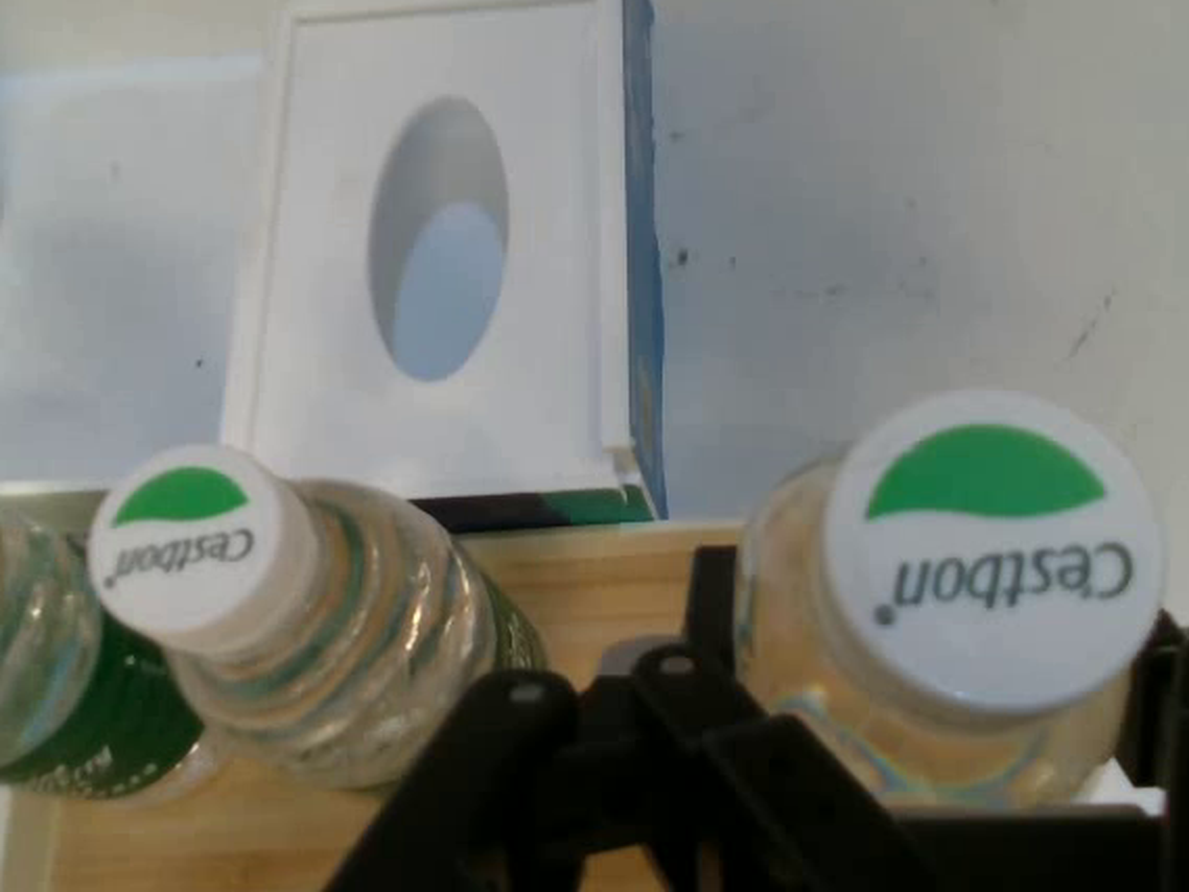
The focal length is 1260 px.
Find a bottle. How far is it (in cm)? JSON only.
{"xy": [949, 594], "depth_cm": 13.6}
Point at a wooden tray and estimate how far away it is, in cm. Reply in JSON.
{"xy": [253, 830], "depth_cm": 35.6}
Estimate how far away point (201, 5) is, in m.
0.444
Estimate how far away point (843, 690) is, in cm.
14.4
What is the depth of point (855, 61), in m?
0.444
